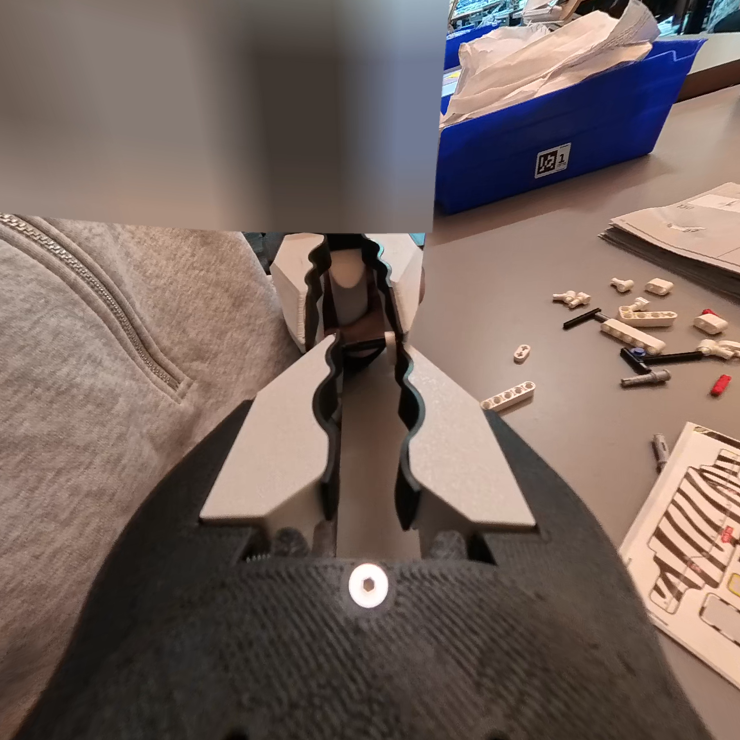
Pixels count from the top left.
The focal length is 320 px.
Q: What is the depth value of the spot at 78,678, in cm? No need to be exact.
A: approx. 4 cm
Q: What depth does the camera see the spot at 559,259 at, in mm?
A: approx. 307 mm
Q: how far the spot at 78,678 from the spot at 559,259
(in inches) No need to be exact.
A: approx. 15 in
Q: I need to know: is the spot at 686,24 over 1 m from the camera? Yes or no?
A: yes
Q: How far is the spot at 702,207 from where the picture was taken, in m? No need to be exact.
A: approx. 0.29 m
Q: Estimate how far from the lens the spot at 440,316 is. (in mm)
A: approx. 296 mm
